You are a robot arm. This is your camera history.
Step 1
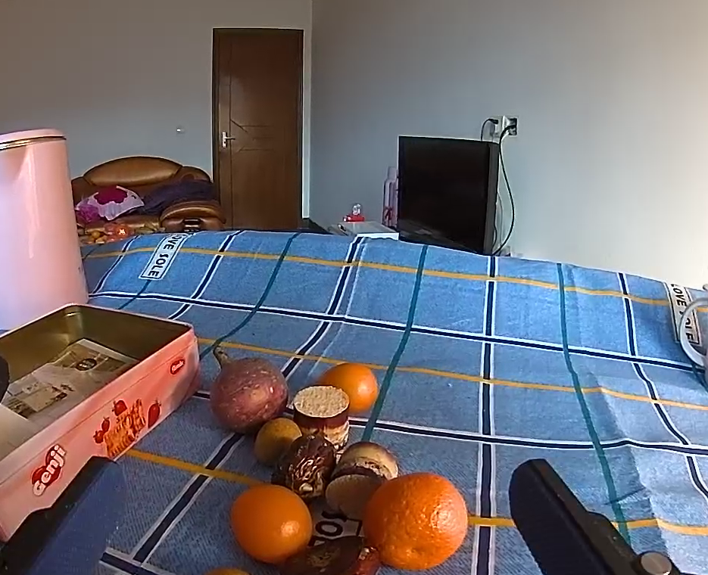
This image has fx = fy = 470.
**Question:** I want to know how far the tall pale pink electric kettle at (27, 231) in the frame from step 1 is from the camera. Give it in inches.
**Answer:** 15.8

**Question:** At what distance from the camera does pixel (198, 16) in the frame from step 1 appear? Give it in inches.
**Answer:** 147.6

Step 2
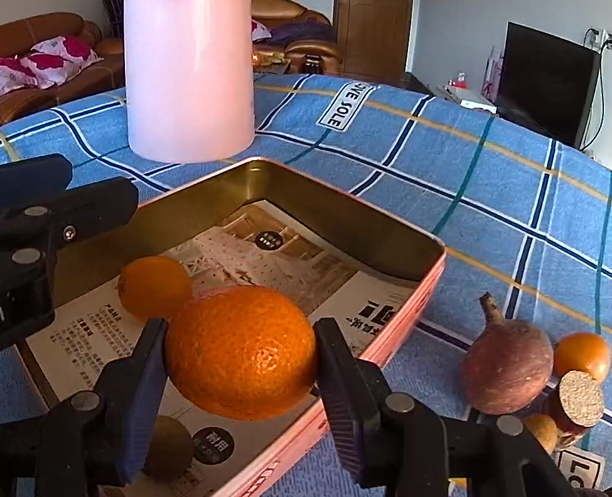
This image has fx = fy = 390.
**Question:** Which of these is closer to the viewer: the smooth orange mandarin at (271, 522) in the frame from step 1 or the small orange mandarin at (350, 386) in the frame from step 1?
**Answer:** smooth orange mandarin

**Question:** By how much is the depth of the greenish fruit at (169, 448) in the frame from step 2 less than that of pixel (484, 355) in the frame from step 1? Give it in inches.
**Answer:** 10.4

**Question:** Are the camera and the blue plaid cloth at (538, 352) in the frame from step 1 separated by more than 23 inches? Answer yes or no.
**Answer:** No.

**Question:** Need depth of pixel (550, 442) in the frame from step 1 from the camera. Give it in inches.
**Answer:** 10.9

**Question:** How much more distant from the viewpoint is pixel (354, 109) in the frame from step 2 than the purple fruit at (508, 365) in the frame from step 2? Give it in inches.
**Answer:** 10.0

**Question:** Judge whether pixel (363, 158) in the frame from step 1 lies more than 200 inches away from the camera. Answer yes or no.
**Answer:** No.

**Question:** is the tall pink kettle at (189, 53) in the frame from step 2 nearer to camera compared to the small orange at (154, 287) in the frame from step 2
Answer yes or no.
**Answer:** No.

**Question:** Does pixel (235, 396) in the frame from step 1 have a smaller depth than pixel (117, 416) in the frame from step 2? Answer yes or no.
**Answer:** No.

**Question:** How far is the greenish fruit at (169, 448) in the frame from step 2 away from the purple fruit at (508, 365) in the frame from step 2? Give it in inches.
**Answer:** 5.9

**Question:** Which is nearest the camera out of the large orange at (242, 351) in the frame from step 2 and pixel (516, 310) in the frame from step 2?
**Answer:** large orange at (242, 351) in the frame from step 2

